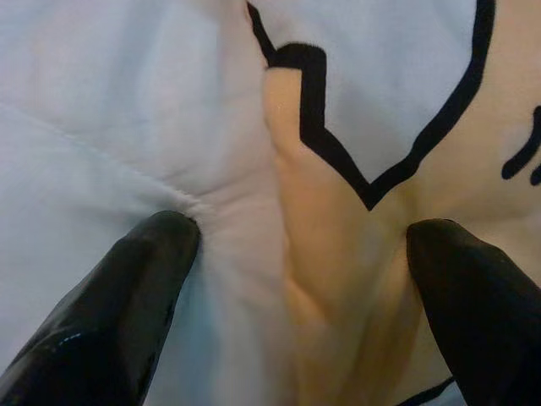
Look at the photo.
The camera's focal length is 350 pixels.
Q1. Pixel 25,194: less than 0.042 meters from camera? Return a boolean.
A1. False

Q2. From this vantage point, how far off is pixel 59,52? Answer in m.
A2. Approximately 0.088 meters.

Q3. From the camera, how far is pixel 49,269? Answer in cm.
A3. Around 9.7 centimeters.

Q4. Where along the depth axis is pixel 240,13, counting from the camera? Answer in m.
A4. About 0.087 meters from the camera.

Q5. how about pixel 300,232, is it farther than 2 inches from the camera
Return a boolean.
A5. True

